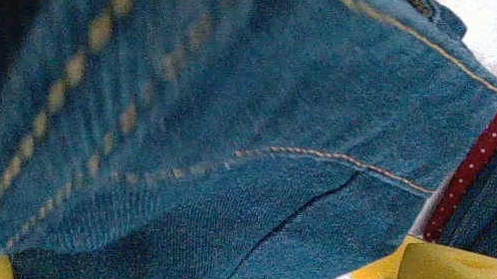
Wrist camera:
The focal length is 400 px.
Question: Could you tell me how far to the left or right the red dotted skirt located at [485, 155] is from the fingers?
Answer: Probably 25.7 centimeters right.

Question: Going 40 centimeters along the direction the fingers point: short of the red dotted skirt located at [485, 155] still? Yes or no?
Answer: No

